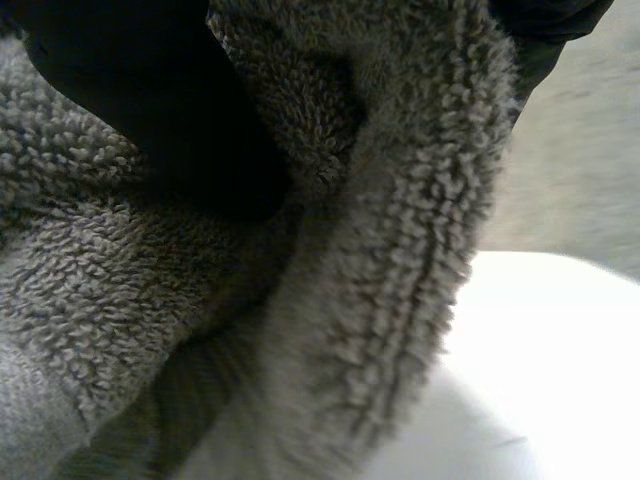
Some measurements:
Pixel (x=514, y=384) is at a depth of 209 mm.
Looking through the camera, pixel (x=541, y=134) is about 513 mm away.
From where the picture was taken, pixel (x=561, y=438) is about 169 mm away.
